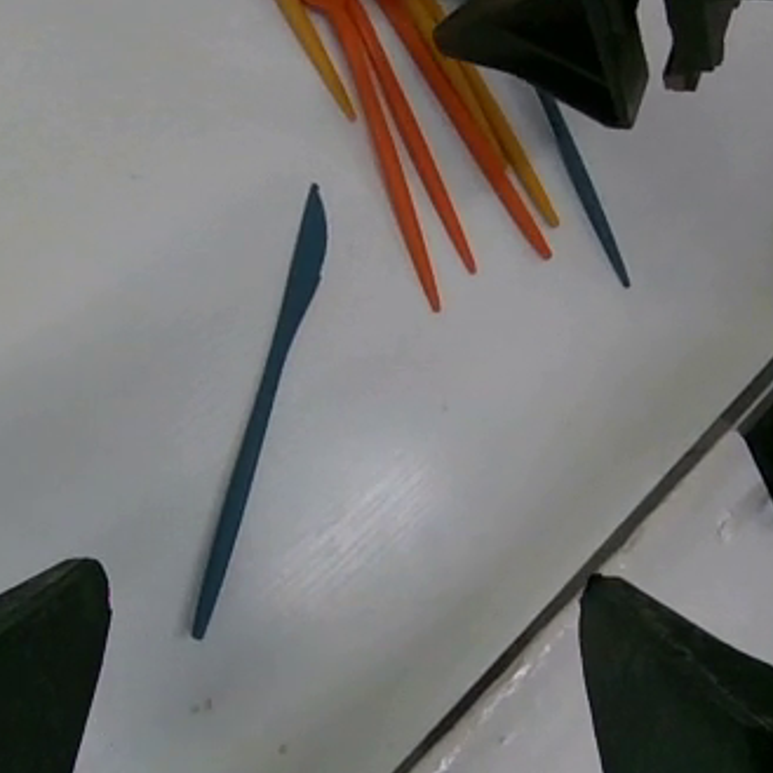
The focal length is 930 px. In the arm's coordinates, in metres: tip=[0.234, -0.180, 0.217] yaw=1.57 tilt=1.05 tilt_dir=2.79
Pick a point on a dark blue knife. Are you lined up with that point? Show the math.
Dark blue knife: at (311, 245)
Going straight down, the gripper lands at: (62, 560)
Error right in the picture: about 0.094 m
Error up in the picture: about 0.129 m
Picture right, in the arm's axes = (cos(yaw), sin(yaw)) = (cos(1.57), sin(1.57)) = (0.001, 1.000)
Picture up, in the arm's axes = (-sin(yaw), cos(yaw)) = (-1.000, 0.001)
Move = error right * picture right + error up * picture up = 0.094 * (0.001, 1.000) + 0.129 * (-1.000, 0.001) = (-0.129, 0.094) m
Goal = tip + move = (0.234, -0.180) + (-0.129, 0.094) = (0.105, -0.086) m
Length of the move = sqrt((-0.129)^2 + 0.094^2) = 0.160 m
Lined up (within 0.02 m)? 0.160 >= 0.02, so no
